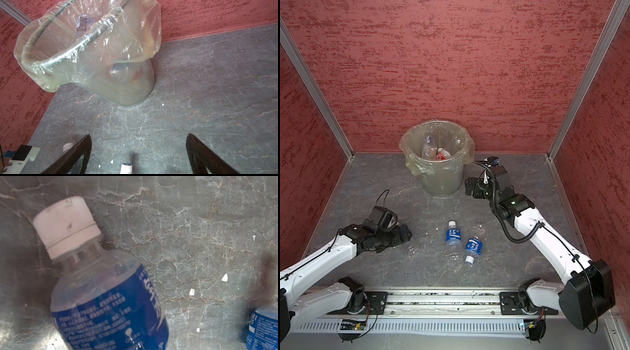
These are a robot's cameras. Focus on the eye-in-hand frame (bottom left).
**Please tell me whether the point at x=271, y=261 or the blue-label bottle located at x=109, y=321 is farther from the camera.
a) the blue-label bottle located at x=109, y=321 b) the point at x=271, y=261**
b) the point at x=271, y=261

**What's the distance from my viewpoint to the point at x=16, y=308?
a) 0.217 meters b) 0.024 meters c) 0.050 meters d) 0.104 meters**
d) 0.104 meters

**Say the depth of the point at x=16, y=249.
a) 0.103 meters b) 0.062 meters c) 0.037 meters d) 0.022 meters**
a) 0.103 meters

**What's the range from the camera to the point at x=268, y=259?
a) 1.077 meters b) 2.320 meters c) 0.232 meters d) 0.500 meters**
c) 0.232 meters

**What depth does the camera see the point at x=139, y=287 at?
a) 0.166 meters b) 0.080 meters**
b) 0.080 meters

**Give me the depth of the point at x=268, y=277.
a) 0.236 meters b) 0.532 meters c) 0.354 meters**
a) 0.236 meters

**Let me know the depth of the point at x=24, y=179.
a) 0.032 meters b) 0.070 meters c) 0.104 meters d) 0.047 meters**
c) 0.104 meters

